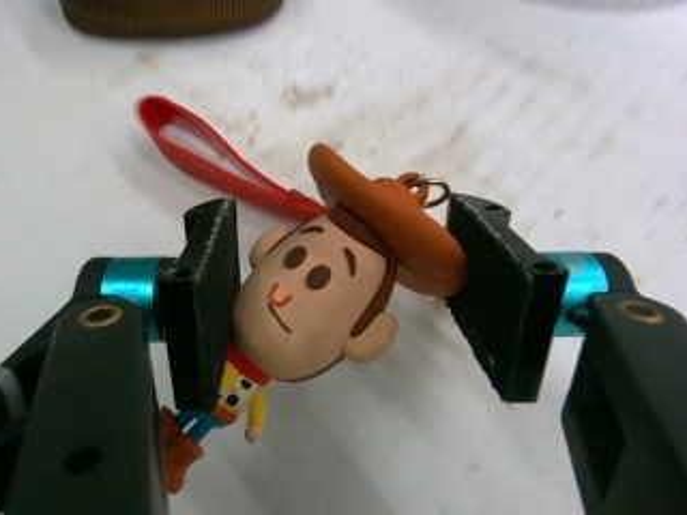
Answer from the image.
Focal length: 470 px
depth of the surface at (542, 423)
Roughly is fine. 13 centimeters.
Let me check the distance from the surface at (74, 170) to the cowboy keychain located at (323, 290). Roughly is fine. 12 centimeters.
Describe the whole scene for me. Two black gripper jaws with shiny blue parts are closed around a cartoon cowboy figure with a brown hat and a red strap. The surface below is whitish with some faint brown smudges. Part of a brown object with a ridged edge shows at the top left.
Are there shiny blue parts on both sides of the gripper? Yes, there is a shiny blue part on each side.
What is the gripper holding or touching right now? The gripper has a small toy figure keychain between its two black jaws.
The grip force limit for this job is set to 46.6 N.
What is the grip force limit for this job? The grip force limit is 46.6 N.
